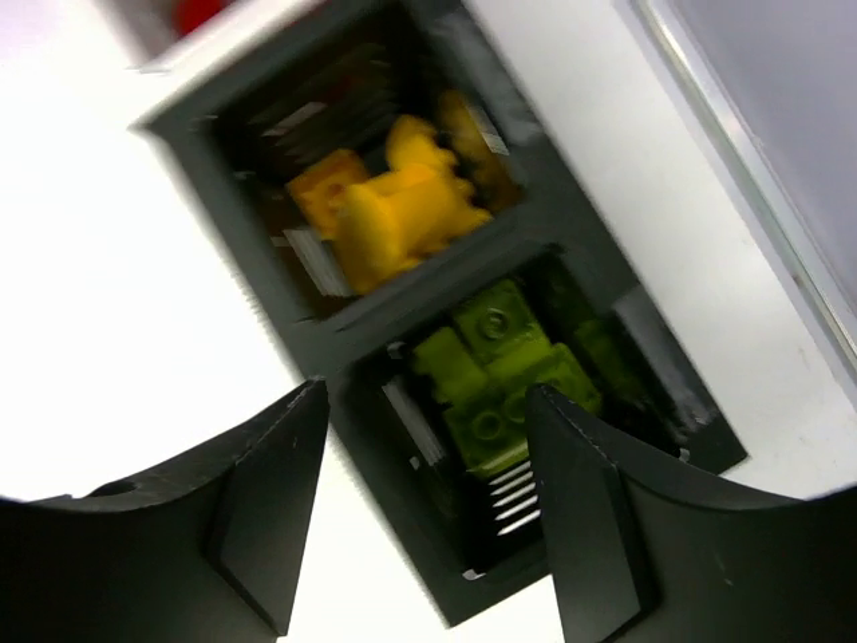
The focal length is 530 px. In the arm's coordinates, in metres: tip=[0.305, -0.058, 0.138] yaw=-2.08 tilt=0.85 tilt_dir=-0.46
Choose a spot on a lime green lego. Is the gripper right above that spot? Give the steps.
Lime green lego: at (484, 371)
Where the gripper would land: (438, 362)
Error right in the image ≈ 0.020 m
Error up in the image ≈ -0.004 m
Image right, in the arm's axes = (cos(yaw), sin(yaw)) = (cos(-2.08), sin(-2.08)) = (-0.487, -0.873)
Image up, in the arm's axes = (-sin(yaw), cos(yaw)) = (0.873, -0.487)
Move = error right × image right + error up × image up = 0.020 × (-0.487, -0.873) + (-0.004) × (0.873, -0.487) = (-0.013, -0.016) m
Target = tip + move = (0.305, -0.058) + (-0.013, -0.016) = (0.292, -0.074) m
Length of the move = √((-0.013)² + (-0.016)²) = 0.021 m
Lined up (within 0.02 m)? 0.021 ≥ 0.02, so no
